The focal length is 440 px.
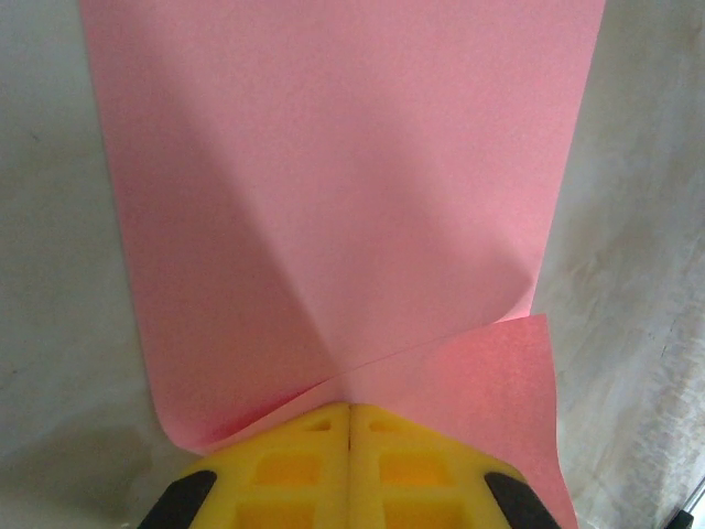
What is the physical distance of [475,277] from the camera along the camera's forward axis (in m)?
0.108

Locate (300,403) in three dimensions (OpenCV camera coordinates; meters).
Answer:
(-0.009, 0.027, 0.085)

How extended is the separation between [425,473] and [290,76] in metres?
0.068

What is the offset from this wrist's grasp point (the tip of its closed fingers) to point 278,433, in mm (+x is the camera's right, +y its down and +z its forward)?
(-13, -5, -17)

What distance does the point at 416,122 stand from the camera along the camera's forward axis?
84 mm

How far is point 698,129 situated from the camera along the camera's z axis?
0.172 meters

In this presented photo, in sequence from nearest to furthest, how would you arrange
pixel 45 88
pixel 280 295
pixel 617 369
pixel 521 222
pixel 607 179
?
pixel 45 88, pixel 280 295, pixel 521 222, pixel 607 179, pixel 617 369

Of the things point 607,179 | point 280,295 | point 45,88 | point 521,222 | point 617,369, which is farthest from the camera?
point 617,369

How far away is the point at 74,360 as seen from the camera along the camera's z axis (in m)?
0.060

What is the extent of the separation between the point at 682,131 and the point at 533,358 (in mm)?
109

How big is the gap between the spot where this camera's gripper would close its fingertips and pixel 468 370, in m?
0.040

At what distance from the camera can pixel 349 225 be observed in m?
0.081

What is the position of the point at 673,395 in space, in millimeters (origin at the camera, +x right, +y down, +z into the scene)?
(200, 77, 261)

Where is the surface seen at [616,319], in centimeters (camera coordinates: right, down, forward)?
(10.9, 2.0, 17.3)

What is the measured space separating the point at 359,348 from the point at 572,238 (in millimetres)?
84

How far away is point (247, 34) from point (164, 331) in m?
0.045

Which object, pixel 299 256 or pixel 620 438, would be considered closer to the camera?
pixel 299 256

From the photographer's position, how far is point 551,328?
14.1cm

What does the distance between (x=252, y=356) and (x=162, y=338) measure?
16 millimetres

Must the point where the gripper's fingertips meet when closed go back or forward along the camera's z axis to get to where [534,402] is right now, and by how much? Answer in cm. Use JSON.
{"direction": "forward", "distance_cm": 5.1}

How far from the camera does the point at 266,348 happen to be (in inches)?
3.04

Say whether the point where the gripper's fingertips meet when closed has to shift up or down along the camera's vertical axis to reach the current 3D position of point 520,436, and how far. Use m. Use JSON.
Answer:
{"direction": "down", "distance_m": 0.023}

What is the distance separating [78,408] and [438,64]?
85 millimetres

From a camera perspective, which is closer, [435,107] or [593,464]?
[435,107]

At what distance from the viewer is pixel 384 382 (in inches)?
3.88

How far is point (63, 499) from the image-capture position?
0.064m

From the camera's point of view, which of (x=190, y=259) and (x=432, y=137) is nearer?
(x=190, y=259)
